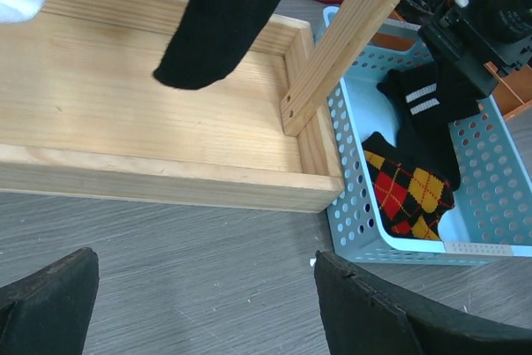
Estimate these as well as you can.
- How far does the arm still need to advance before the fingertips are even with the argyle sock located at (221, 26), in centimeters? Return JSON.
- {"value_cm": 11.5}
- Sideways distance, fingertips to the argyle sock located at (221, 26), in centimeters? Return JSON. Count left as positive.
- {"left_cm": -0.7}
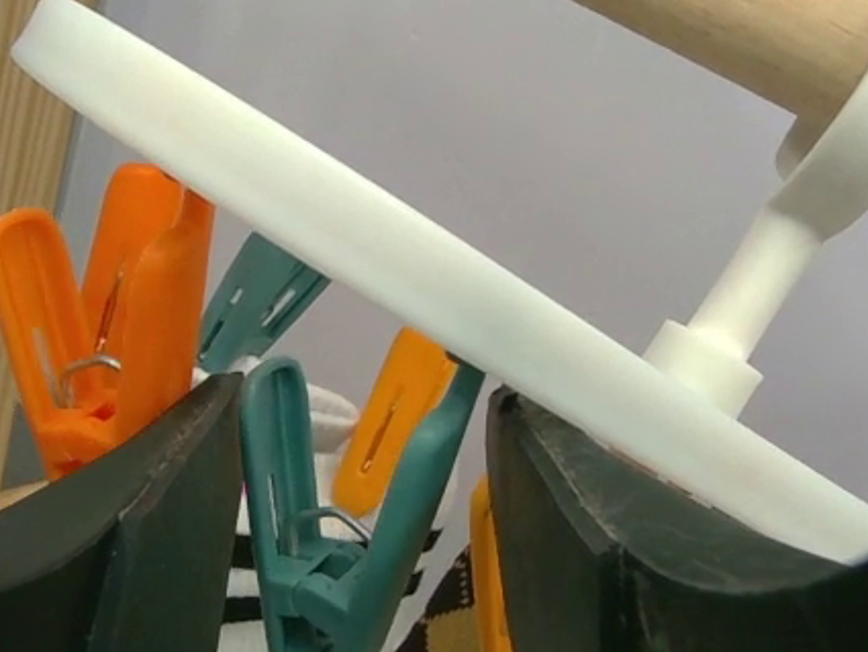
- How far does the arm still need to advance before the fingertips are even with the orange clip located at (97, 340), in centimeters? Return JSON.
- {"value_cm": 0.7}
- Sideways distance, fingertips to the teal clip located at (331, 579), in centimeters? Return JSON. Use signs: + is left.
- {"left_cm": 0.5}
